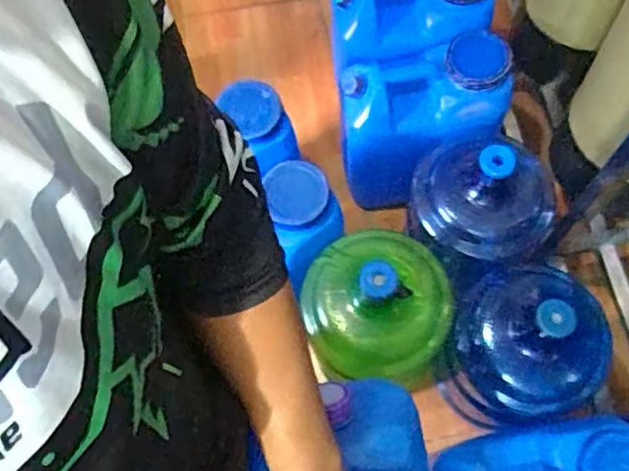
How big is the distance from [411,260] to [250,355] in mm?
641

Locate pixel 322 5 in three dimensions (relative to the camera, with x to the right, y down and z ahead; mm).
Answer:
(23, -618, 1694)

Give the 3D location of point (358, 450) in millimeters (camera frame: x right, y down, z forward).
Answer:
(38, 180, 535)

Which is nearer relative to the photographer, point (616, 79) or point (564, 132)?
point (616, 79)

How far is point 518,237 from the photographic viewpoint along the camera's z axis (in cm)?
108.8

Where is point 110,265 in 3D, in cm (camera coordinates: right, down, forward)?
(-8.1, 1.2, 25.7)

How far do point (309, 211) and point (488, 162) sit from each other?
0.989 feet

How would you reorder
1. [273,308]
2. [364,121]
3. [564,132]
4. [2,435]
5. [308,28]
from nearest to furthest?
[2,435], [273,308], [364,121], [564,132], [308,28]

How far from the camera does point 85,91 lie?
0.216m

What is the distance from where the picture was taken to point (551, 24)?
1271mm

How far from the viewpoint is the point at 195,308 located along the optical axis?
0.422m

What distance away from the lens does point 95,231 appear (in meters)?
0.242

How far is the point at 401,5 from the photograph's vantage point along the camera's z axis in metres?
1.243

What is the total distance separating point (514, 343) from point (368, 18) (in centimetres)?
67.0

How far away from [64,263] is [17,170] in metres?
0.041

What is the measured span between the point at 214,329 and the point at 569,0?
111.4 centimetres

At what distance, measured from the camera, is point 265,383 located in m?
0.449

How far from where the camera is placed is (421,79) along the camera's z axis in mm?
1182

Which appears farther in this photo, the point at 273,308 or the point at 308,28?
the point at 308,28

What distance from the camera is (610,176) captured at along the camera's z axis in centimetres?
102.5

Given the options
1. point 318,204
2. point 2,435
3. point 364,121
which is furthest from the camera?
point 364,121

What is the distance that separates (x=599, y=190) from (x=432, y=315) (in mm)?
365

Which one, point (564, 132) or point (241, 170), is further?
point (564, 132)
